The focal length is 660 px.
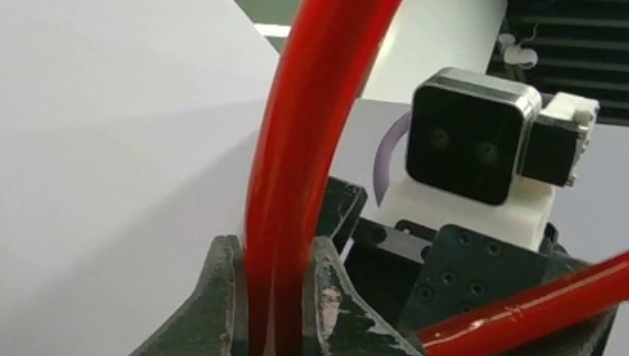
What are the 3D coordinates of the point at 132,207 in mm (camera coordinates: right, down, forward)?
(-268, 44, 967)

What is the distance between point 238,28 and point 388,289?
911 mm

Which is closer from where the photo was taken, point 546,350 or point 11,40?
point 546,350

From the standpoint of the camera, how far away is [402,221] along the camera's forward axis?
252mm

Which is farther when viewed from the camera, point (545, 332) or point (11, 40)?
point (11, 40)

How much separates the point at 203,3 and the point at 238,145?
251 millimetres

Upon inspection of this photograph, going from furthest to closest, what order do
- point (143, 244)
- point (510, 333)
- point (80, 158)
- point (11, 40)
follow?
point (143, 244)
point (80, 158)
point (11, 40)
point (510, 333)

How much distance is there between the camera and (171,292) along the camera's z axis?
3.490 ft

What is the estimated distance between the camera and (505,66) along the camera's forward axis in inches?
110.82

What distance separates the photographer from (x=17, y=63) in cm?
77.5

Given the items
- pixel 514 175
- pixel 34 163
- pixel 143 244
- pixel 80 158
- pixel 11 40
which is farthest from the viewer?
pixel 143 244

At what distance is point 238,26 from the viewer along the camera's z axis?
3.584ft

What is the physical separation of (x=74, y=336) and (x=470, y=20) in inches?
69.85

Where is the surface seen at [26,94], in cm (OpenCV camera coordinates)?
(-35.1, -10.2, 79.2)

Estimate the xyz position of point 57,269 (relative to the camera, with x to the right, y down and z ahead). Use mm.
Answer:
(-343, 122, 872)

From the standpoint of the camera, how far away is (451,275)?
22.4cm

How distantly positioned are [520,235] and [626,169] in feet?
2.70

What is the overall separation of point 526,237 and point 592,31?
261.4cm

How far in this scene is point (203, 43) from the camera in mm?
1029

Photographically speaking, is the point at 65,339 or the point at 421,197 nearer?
the point at 421,197

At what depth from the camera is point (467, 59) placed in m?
2.30

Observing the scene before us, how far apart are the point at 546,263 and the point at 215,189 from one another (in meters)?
0.93

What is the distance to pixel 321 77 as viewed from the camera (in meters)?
0.10
